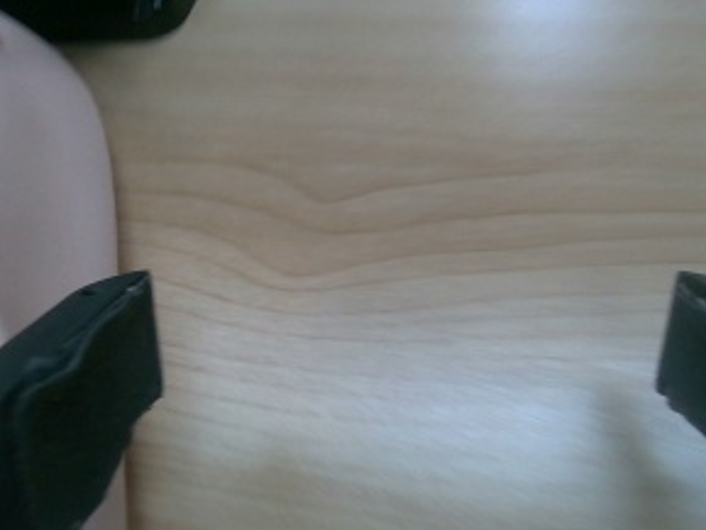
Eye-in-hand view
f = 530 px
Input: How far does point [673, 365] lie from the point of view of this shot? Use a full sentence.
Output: Seen from the camera, point [673, 365] lies at a depth of 3.4in.
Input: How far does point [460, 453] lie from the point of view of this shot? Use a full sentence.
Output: Seen from the camera, point [460, 453] lies at a depth of 4.5in.
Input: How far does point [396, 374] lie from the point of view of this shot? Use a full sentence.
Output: Seen from the camera, point [396, 374] lies at a depth of 5.0in.
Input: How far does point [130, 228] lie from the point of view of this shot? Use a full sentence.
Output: Seen from the camera, point [130, 228] lies at a depth of 6.5in.
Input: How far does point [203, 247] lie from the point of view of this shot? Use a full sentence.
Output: Seen from the camera, point [203, 247] lies at a depth of 6.1in.
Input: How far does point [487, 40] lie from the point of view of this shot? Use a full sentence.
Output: Seen from the camera, point [487, 40] lies at a depth of 7.1in.
